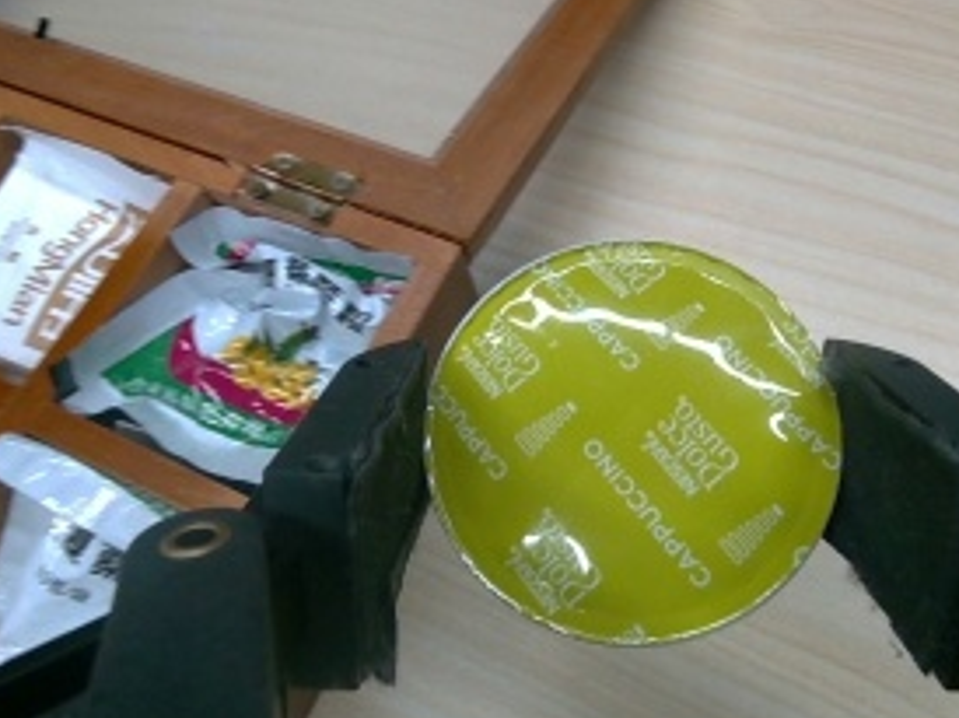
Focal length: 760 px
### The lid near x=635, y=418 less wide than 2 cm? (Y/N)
N

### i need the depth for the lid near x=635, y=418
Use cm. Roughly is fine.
Approximately 9 cm

